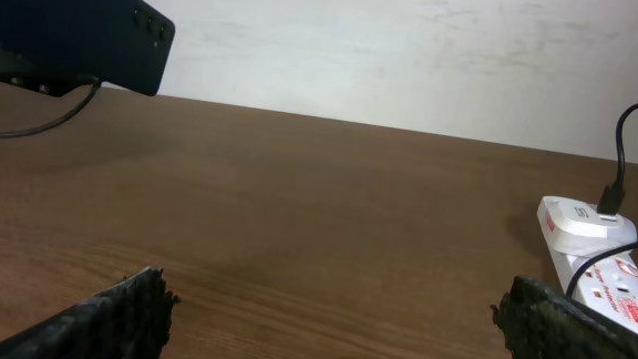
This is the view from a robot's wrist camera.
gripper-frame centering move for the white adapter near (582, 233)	8 inches to the right, 5 inches down
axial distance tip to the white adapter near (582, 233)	8 inches
